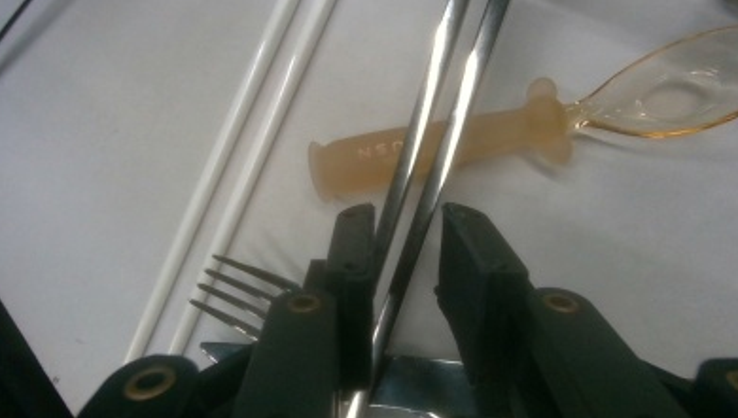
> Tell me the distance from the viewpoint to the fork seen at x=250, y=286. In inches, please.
6 inches.
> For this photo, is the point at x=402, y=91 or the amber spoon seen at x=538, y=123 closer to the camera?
The amber spoon seen at x=538, y=123, I think.
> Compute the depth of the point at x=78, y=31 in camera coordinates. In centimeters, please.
I'd say 22 centimeters.
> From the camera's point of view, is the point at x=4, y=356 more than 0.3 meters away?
no
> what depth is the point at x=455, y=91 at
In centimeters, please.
About 14 centimeters.
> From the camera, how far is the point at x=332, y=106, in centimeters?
Close to 16 centimeters.
